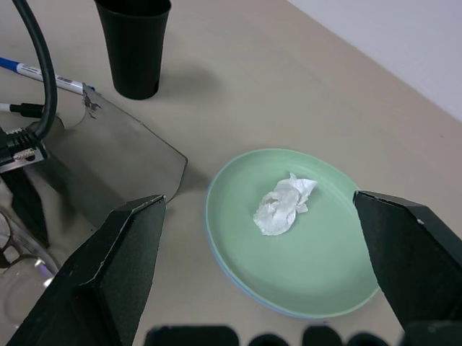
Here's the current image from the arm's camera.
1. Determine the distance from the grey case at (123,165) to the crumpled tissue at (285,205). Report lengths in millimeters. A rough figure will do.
Roughly 180 mm.
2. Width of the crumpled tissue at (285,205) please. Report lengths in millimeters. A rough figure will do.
Roughly 36 mm.
